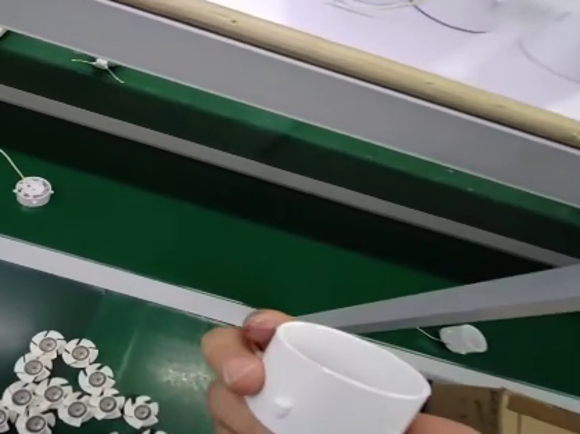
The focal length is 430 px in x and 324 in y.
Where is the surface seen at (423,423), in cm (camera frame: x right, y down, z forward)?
(3.9, 8.7, 16.3)

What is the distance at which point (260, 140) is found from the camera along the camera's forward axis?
2.477 ft

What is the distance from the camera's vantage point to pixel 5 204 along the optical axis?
0.563 m

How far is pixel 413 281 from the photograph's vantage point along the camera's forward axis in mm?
976

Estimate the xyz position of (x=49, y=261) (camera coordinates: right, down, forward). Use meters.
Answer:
(-0.317, 0.083, 0.519)

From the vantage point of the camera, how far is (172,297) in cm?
58.9

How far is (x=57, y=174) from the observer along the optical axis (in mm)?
599

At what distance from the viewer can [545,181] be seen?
291 mm

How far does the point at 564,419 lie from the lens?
71.3 centimetres

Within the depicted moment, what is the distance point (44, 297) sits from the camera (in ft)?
1.665

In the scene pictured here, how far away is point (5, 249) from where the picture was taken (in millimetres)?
496
